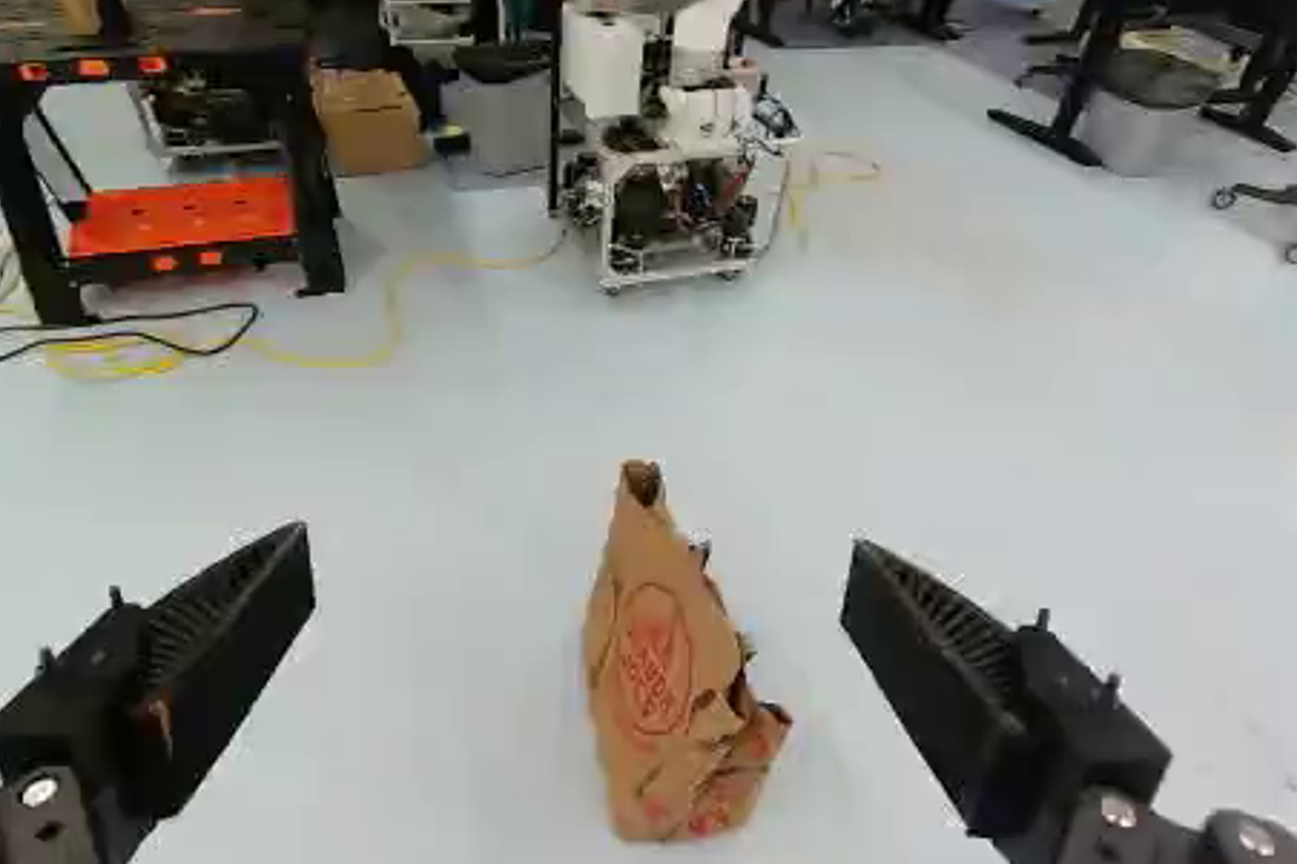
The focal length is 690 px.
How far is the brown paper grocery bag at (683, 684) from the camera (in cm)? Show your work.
Physical span ≈ 47.3 cm
Edge pixels: (641, 464), (713, 833)
Apparent span = sqrt((713 - 641)^2 + (833 - 464)^2) = 376 px
Depth = focal length * physical span / apparent span = 690 * 47.3 / 376 = 86.8 cm
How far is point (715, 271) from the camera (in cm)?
185.3
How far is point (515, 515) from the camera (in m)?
1.30
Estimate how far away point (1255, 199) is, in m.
2.49
